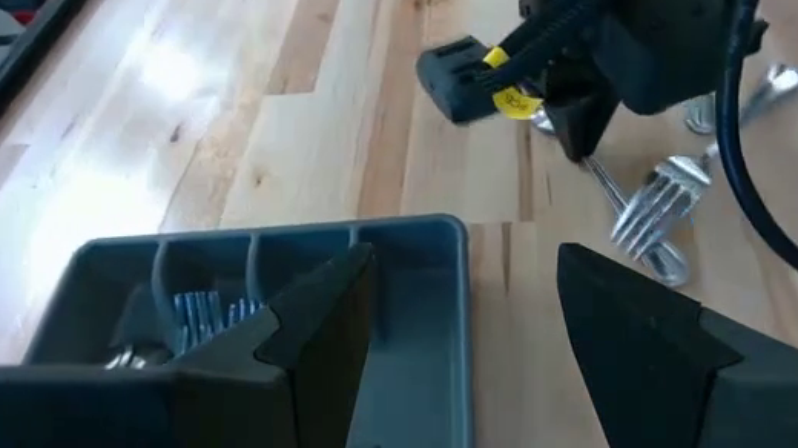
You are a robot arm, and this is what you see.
Would the gripper still be short of the silver fork at column 651, row 206 after advancing 8 centimeters in the direction it points?
Answer: Yep.
left or right to line up w/ the silver fork at column 651, row 206?
Answer: Right.
